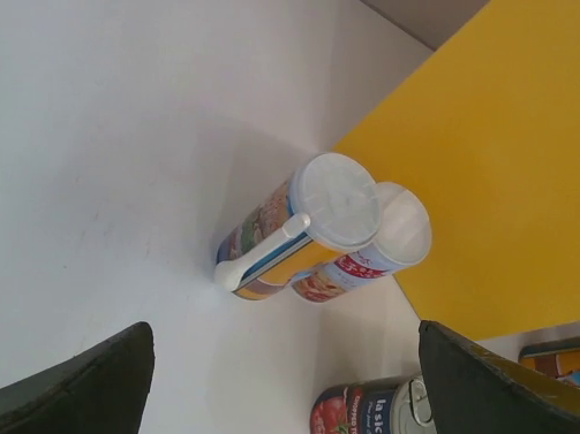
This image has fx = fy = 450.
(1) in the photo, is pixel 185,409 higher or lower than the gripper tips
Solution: In the photo, pixel 185,409 appears lower than the gripper tips.
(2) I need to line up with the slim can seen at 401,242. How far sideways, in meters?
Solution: Just about 0.083 m right.
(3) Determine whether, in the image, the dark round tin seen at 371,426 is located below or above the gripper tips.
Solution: In the image, the dark round tin seen at 371,426 is below the gripper tips.
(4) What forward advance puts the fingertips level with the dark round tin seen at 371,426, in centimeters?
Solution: That'd be 3.9 cm.
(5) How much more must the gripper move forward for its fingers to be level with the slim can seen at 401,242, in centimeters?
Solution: It's 14.7 cm.
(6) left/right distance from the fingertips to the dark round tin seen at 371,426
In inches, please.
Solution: Looks like 2.3 in right.
